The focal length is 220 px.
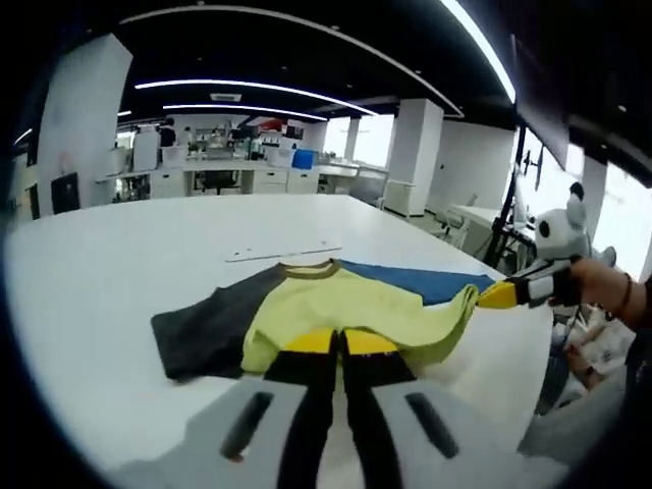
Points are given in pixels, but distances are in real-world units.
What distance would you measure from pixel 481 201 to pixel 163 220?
16.991 feet

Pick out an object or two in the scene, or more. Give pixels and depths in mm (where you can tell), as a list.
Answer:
- garment (346, 311): 334 mm
- white table (92, 265)

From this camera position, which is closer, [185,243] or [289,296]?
[289,296]

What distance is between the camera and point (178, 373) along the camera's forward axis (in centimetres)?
15.8

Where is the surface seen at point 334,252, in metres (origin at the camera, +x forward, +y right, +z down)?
(0.544, -0.002, 0.033)

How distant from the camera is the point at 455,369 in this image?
237 mm

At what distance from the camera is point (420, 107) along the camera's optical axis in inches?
147.75

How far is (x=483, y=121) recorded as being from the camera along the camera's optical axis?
354.6cm

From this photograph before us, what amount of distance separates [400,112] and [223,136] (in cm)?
454.0

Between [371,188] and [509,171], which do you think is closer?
[371,188]

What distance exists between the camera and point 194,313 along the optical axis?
24.8cm

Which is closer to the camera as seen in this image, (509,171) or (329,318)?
(329,318)

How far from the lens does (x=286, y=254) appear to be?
49.4 centimetres

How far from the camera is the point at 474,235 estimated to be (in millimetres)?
2069

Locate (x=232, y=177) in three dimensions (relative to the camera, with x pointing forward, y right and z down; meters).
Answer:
(2.909, -1.564, -0.932)

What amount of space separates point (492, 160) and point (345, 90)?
12.842ft

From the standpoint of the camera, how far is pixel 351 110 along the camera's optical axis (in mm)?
5670

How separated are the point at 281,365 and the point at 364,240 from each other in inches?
23.20
